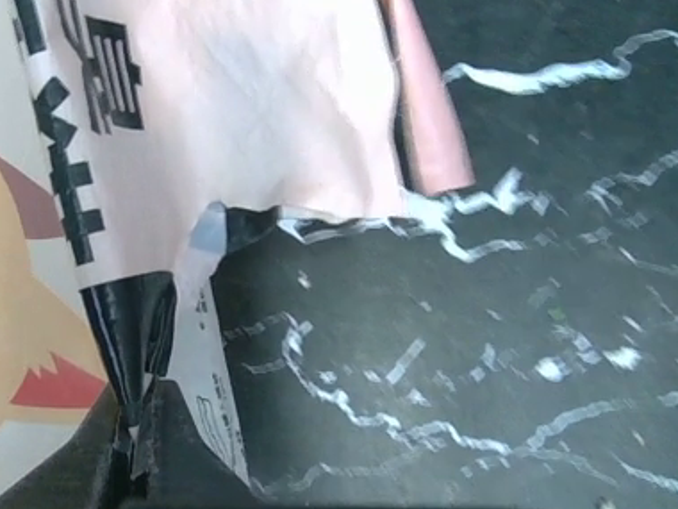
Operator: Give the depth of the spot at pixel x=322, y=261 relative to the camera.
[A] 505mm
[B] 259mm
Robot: [B] 259mm
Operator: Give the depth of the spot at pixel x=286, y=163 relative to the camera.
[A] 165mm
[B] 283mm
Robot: [A] 165mm
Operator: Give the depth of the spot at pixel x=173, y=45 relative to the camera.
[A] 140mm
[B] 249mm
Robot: [A] 140mm
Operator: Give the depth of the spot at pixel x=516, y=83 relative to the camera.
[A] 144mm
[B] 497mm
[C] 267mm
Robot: [C] 267mm
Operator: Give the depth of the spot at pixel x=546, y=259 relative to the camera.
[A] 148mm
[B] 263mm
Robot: [B] 263mm
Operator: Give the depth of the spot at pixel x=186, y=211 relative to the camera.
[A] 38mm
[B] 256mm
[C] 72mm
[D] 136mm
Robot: [D] 136mm
